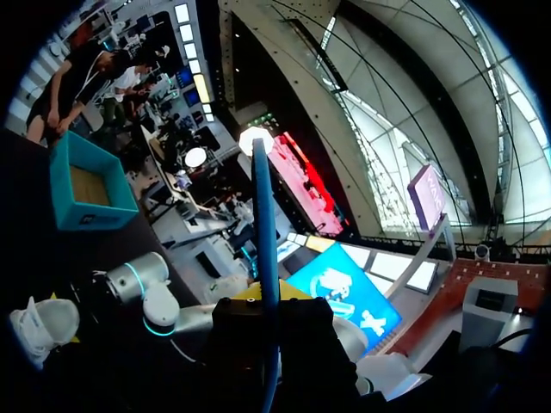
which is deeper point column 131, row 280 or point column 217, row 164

That would be point column 217, row 164.

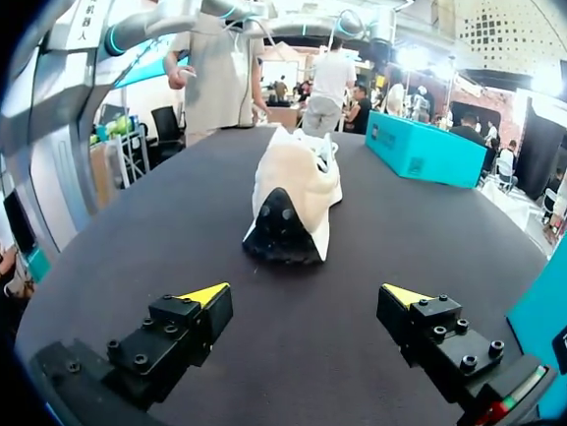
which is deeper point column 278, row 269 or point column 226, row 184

That would be point column 226, row 184.

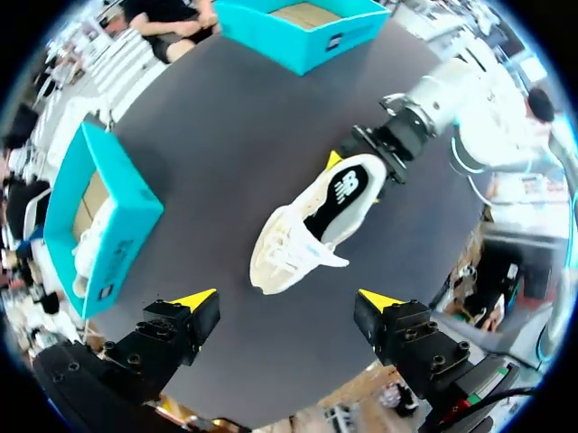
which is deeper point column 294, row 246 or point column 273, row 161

That would be point column 273, row 161.

